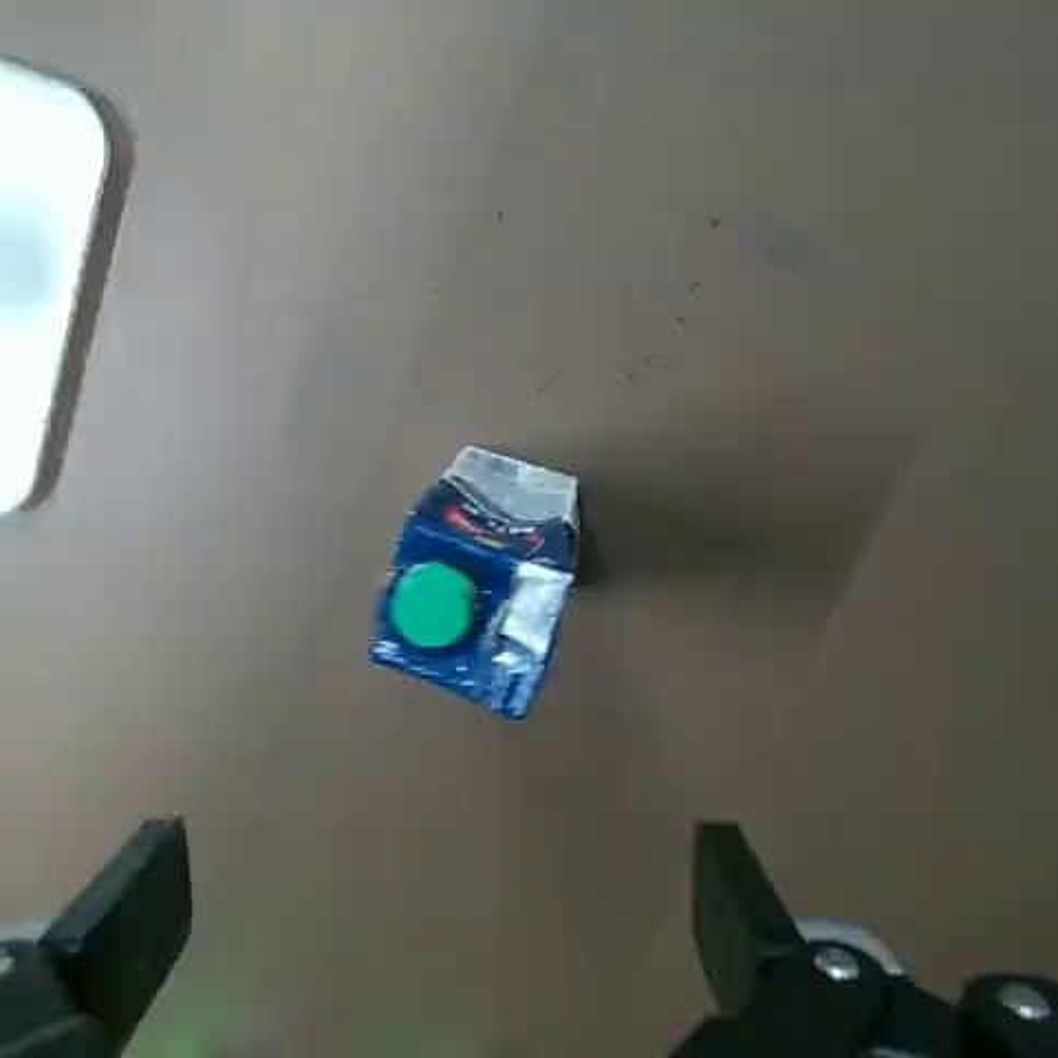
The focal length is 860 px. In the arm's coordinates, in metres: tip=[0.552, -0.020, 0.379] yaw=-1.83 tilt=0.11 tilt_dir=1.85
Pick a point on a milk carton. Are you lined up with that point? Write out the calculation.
Milk carton: at (472, 585)
Spot straight below the gripper: (517, 590)
Error right in the picture: about -0.018 m
Error up in the picture: about 0.001 m
Picture right, in the arm's axes = (cos(yaw), sin(yaw)) = (cos(-1.83), sin(-1.83)) = (-0.256, -0.967)
Picture up, in the arm's axes = (-sin(yaw), cos(yaw)) = (0.967, -0.256)
Move = error right * picture right + error up * picture up = -0.018 * (-0.256, -0.967) + 0.001 * (0.967, -0.256) = (0.006, 0.017) m
New position = tip + move = (0.552, -0.020) + (0.006, 0.017) = (0.558, -0.003) m
Length of the move = sqrt(0.006^2 + 0.017^2) = 0.018 m
Lined up (within 0.02 m)? 0.018 < 0.02, so yes
